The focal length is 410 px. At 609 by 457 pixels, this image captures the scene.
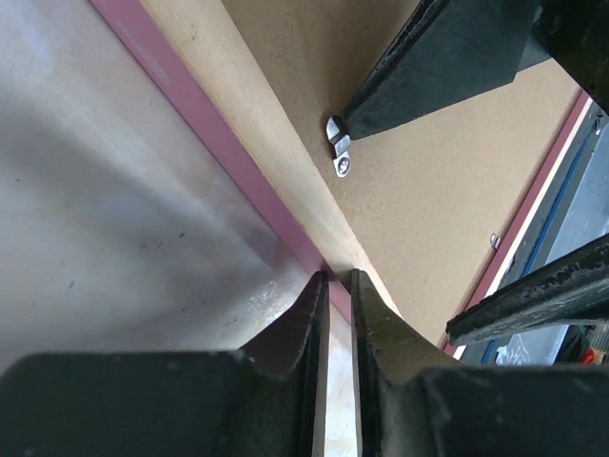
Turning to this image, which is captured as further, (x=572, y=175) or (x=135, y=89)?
(x=572, y=175)

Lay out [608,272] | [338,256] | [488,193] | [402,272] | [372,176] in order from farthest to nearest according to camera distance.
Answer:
[488,193] → [402,272] → [372,176] → [338,256] → [608,272]

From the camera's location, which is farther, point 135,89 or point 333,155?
point 333,155

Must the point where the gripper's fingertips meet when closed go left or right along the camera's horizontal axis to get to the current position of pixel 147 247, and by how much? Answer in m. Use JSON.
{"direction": "left", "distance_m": 0.054}

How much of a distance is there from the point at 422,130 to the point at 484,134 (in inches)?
2.74

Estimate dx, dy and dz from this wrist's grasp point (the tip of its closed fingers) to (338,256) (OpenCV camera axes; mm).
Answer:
(-2, -10, -11)

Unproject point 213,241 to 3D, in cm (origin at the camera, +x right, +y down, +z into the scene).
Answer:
(-2.7, 0.4, 12.5)

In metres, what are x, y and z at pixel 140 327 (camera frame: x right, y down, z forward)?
(-0.045, 0.027, 0.116)

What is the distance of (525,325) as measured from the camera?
0.095 meters

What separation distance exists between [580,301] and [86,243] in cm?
11.8

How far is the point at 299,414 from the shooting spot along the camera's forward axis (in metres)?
0.070

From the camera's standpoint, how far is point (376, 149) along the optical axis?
0.523 ft

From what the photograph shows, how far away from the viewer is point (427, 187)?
0.197 metres

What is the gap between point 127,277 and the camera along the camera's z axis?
0.109 m

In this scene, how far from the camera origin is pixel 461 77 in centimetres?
12.9

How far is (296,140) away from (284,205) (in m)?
0.019

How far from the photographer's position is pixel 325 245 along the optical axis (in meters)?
0.132

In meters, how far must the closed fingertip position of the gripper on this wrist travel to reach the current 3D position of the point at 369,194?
0.039

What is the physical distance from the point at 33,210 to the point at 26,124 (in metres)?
0.018

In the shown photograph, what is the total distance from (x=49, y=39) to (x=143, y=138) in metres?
0.026

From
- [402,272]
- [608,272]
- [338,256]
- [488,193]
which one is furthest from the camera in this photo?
[488,193]

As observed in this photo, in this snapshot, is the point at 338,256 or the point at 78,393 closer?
the point at 78,393

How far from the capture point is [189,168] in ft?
0.371

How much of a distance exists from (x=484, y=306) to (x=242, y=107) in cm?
7.2

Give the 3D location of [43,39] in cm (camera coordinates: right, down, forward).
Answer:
(-5.0, -3.6, 8.3)

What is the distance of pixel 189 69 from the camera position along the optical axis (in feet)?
0.281

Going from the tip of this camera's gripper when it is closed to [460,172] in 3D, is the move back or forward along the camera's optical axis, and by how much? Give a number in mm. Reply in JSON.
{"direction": "forward", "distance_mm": 70}
